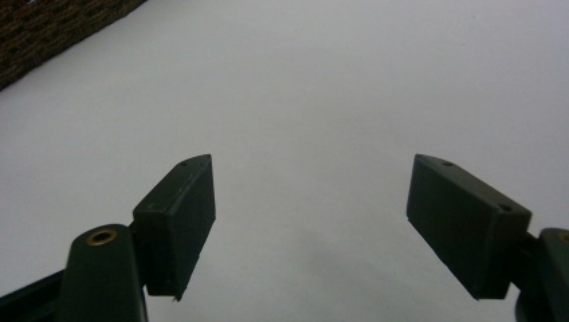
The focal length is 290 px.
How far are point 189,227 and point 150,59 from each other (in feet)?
0.81

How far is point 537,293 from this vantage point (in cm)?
6.2

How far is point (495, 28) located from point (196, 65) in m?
0.25

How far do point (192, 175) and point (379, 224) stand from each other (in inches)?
4.53

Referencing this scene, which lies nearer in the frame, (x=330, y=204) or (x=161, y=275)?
(x=161, y=275)

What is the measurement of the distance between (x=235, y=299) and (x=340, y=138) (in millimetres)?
117

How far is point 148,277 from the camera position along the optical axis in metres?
0.07

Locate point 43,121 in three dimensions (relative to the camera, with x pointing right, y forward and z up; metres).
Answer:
(-0.206, 0.248, 0.035)

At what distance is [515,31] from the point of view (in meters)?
0.23

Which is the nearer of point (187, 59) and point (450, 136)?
point (450, 136)

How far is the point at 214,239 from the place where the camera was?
0.559 ft

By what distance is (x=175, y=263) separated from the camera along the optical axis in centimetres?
6.9

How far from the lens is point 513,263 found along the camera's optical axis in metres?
0.07

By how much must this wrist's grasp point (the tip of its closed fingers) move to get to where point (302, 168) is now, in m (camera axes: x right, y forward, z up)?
(0.003, 0.075, 0.004)

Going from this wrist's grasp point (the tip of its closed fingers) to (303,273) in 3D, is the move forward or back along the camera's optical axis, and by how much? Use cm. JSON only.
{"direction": "forward", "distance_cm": 4.1}

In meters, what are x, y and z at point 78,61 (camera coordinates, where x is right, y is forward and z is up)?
(-0.206, 0.290, 0.101)

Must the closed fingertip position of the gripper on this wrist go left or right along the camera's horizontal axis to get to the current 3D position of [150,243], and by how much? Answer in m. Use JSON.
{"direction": "left", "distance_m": 0.040}

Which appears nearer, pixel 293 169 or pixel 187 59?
pixel 293 169

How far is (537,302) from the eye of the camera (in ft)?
0.20

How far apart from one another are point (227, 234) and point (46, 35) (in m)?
0.28

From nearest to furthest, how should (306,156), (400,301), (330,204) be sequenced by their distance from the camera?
(400,301) → (330,204) → (306,156)

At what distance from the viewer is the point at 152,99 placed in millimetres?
243

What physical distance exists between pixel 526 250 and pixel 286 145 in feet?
0.48

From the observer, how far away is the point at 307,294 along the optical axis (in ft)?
0.48

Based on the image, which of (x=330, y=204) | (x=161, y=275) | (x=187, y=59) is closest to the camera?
(x=161, y=275)

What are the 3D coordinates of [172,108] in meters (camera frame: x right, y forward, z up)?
(-0.089, 0.235, 0.043)

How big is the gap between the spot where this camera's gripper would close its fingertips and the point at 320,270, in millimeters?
64
